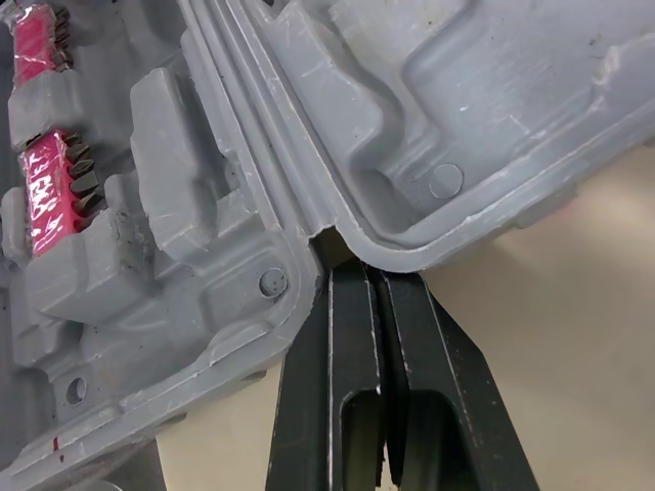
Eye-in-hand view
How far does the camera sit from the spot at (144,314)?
5 in
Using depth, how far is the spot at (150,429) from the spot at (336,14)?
5 in
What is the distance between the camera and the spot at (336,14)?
4 in
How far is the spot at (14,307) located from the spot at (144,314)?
2 in
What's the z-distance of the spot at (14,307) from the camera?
5 in
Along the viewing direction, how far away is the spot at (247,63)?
4 in
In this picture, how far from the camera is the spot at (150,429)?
4 in
